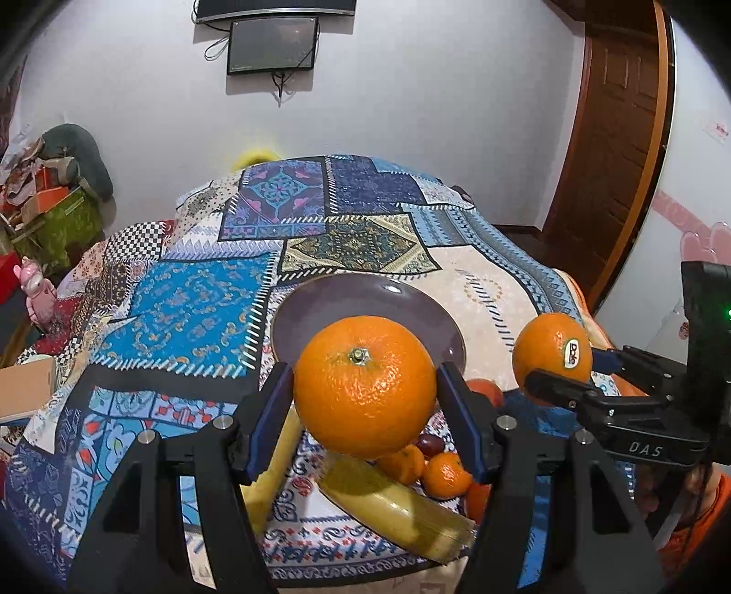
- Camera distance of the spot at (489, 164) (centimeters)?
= 159.7
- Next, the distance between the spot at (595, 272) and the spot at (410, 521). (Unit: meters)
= 2.117
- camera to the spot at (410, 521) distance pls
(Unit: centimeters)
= 12.7
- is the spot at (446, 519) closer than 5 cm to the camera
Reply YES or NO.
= NO
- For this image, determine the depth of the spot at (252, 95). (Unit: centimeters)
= 99.4
